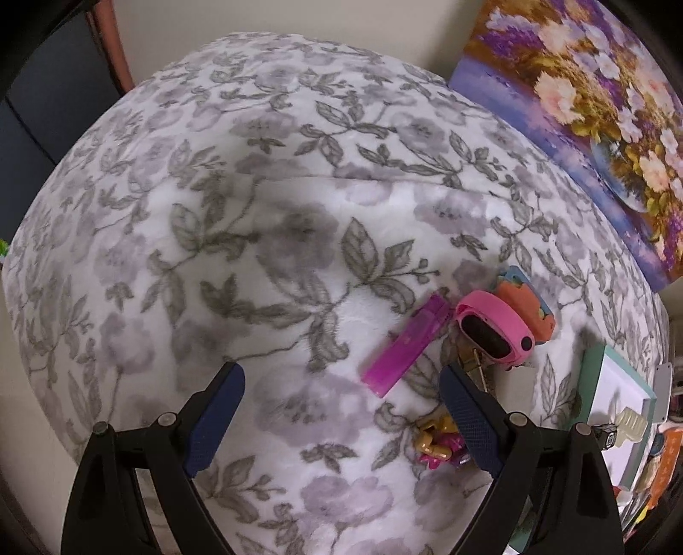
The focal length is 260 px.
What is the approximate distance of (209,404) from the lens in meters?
0.08

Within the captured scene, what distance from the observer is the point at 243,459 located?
0.14 m

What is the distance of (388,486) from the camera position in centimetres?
14.6

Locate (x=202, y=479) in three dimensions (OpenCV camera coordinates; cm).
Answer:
(-10.0, 13.4, 13.4)

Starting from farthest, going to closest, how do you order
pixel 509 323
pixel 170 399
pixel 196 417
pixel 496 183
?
pixel 496 183, pixel 170 399, pixel 509 323, pixel 196 417

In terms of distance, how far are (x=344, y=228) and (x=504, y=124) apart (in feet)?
1.05

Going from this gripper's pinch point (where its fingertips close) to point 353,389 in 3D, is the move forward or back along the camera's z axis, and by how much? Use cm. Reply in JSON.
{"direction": "forward", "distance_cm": 3.3}

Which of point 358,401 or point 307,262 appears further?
point 307,262

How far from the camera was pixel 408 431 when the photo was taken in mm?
158

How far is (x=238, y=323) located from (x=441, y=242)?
16.6cm

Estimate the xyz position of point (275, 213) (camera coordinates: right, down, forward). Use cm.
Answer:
(-5.0, -6.2, 19.2)

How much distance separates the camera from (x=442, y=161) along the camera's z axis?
22.6cm

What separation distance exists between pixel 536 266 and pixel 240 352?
26.9 cm

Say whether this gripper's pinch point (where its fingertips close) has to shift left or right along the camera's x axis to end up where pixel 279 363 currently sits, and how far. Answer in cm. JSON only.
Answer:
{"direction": "left", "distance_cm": 3.9}

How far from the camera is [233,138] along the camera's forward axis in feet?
0.70

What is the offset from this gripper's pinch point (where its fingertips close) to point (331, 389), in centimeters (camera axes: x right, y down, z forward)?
(-0.5, 2.8, 3.2)

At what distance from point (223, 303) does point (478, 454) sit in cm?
17.2

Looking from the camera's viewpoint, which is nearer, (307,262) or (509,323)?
(509,323)

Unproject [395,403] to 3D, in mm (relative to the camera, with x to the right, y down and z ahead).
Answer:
(37, 74, 163)

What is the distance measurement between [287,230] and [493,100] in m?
0.36

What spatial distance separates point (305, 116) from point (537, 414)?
368 mm

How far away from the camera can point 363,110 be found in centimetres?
23.9

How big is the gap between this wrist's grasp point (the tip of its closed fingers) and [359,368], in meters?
0.04

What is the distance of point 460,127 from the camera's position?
24.9 cm

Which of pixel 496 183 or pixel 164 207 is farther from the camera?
pixel 496 183

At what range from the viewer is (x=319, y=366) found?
166 millimetres

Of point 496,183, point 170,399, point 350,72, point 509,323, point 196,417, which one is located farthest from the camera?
point 350,72
